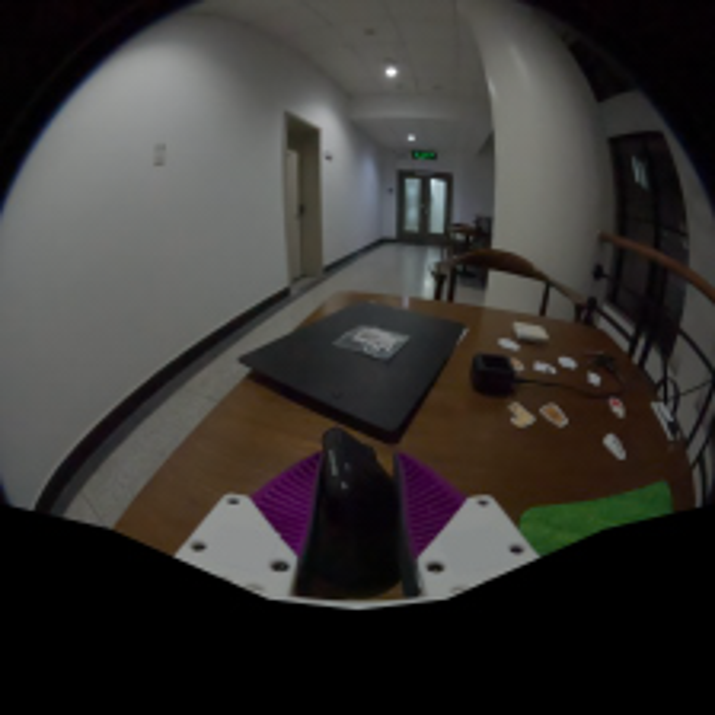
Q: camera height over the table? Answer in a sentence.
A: It's 19.6 centimeters up.
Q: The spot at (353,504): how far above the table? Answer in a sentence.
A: Its height is 8.6 centimeters.
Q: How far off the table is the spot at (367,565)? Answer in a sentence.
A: It's 5.9 centimeters up.
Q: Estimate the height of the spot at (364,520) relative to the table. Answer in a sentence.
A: It's 7.7 centimeters up.
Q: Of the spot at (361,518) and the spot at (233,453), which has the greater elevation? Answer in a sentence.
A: The spot at (361,518) is higher.
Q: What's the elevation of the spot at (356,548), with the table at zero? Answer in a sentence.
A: It's 6.8 centimeters up.
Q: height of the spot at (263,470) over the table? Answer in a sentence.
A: Its height is 0.0 centimeters.
